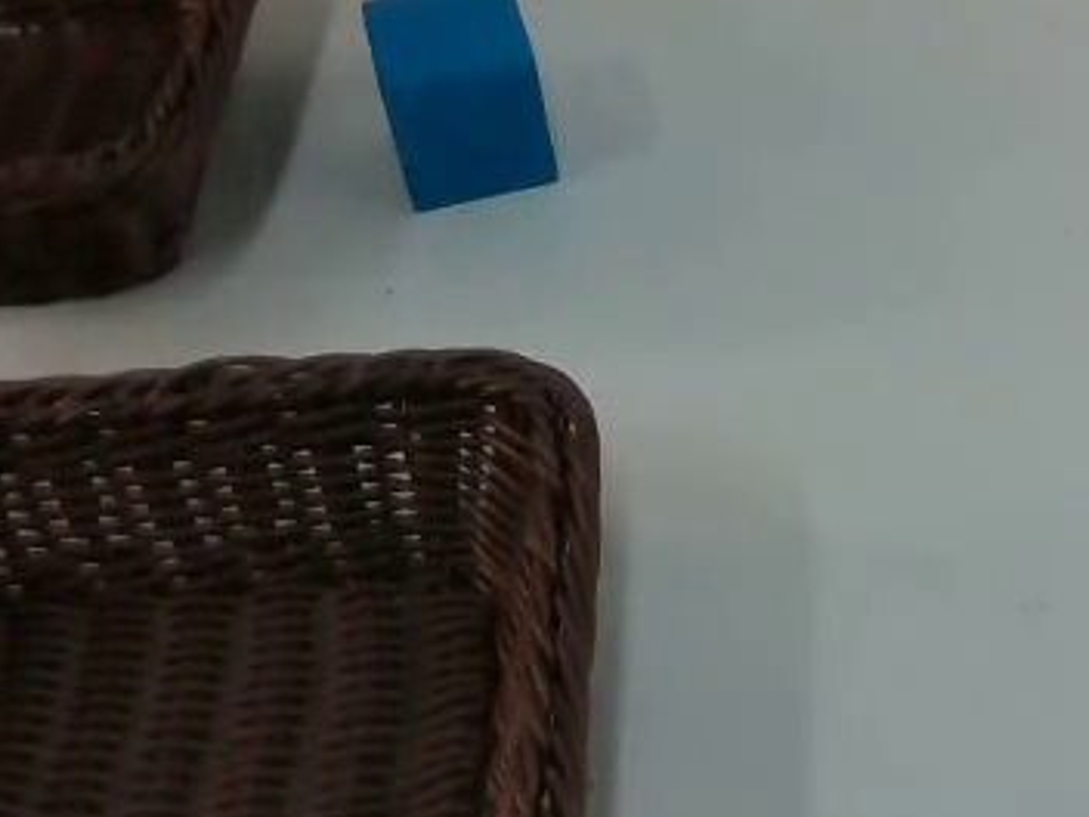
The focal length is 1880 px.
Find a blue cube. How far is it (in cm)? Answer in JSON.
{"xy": [447, 44], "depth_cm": 59.0}
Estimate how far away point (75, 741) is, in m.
0.477
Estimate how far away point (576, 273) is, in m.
0.593
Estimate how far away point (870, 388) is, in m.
0.550
